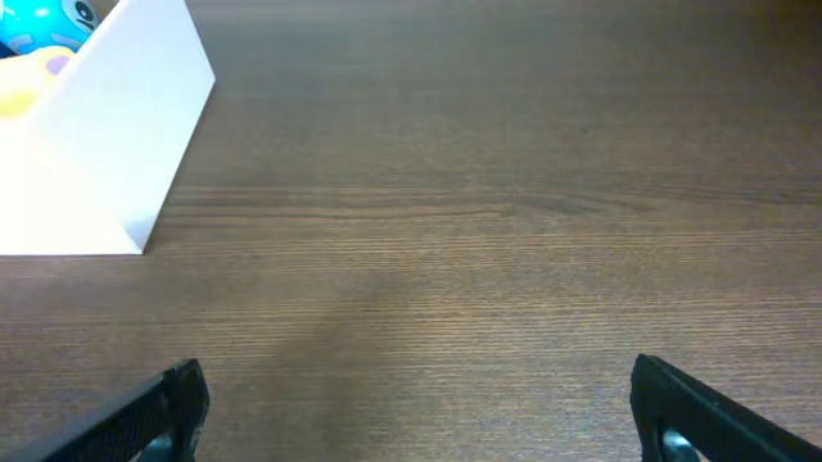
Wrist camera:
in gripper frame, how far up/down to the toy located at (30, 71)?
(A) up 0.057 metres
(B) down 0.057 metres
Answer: A
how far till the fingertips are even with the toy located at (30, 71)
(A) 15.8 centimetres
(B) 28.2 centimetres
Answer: A
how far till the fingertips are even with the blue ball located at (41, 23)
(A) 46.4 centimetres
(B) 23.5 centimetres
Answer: B
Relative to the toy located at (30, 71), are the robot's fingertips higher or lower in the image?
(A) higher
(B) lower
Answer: B
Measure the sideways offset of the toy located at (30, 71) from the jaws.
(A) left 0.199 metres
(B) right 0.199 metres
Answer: A
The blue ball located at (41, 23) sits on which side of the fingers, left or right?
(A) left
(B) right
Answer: A
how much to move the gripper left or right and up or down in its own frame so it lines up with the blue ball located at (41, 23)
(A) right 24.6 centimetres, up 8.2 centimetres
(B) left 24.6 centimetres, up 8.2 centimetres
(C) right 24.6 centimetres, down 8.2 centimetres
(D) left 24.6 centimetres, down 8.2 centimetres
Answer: B
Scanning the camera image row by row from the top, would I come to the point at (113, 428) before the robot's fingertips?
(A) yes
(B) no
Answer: B
